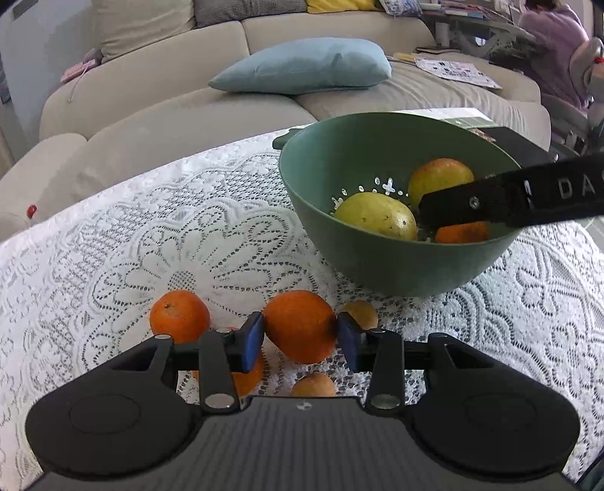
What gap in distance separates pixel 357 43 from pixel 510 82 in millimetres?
664

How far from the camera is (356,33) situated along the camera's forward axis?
97.1cm

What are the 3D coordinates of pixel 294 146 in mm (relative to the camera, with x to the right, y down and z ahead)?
(-7, -86, 217)

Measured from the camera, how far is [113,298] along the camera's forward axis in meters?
0.22

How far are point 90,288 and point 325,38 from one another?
77.3cm

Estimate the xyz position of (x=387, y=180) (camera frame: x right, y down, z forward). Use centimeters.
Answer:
(9.1, -7.7, 28.8)

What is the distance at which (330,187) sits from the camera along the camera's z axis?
0.878 ft

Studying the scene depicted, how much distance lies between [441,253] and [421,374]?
80mm

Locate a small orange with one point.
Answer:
(463, 232)

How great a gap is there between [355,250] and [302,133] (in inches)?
5.01

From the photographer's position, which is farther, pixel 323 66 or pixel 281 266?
pixel 323 66

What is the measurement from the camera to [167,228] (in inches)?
11.29

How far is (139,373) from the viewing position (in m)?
0.06

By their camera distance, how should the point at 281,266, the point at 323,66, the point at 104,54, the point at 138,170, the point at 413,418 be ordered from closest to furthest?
the point at 413,418 < the point at 281,266 < the point at 138,170 < the point at 323,66 < the point at 104,54

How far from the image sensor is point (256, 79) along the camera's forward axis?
58.4 centimetres

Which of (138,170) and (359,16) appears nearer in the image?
(138,170)

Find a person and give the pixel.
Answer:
[554, 48]

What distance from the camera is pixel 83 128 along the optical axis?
801 millimetres

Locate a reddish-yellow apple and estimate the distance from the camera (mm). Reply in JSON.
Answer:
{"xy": [439, 177], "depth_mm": 213}

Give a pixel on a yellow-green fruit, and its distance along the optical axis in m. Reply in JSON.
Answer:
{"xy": [375, 215], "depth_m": 0.173}

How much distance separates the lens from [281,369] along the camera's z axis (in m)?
0.17

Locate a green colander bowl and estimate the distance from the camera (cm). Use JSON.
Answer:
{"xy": [392, 264], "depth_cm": 14.5}
